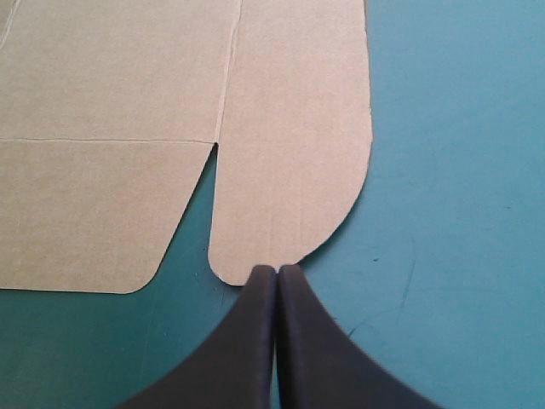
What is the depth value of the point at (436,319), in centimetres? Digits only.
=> 21.0
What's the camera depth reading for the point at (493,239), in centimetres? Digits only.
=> 22.3
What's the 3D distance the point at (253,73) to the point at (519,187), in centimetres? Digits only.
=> 17.5
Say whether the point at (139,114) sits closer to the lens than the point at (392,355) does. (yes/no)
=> No
